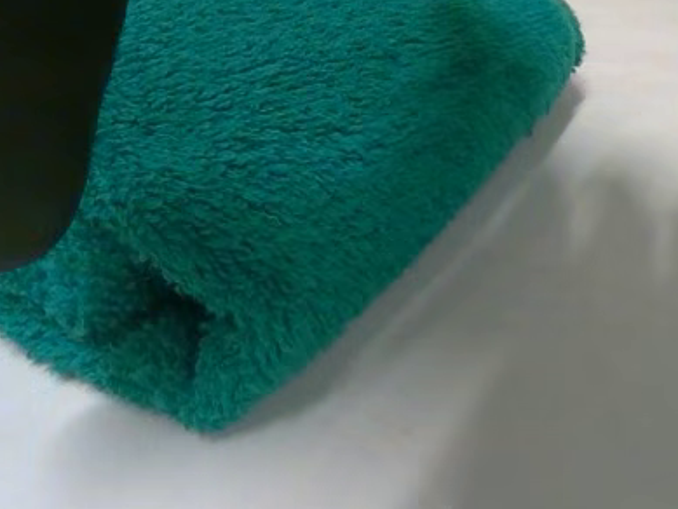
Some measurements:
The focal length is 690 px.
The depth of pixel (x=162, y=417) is 13.5 centimetres.
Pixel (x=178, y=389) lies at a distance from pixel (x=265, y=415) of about 1.7 centimetres.
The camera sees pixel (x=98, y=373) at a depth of 13.8 centimetres.
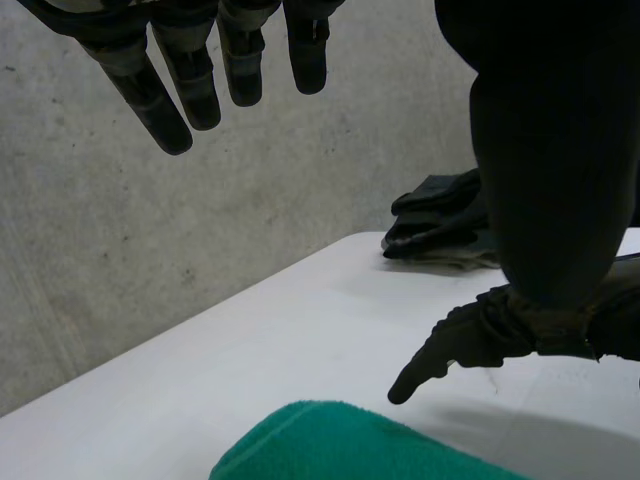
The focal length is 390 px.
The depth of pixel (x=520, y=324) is 23.5 centimetres.
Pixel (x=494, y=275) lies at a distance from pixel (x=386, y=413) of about 27.9 centimetres.
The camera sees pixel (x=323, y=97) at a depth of 86.6 centimetres.
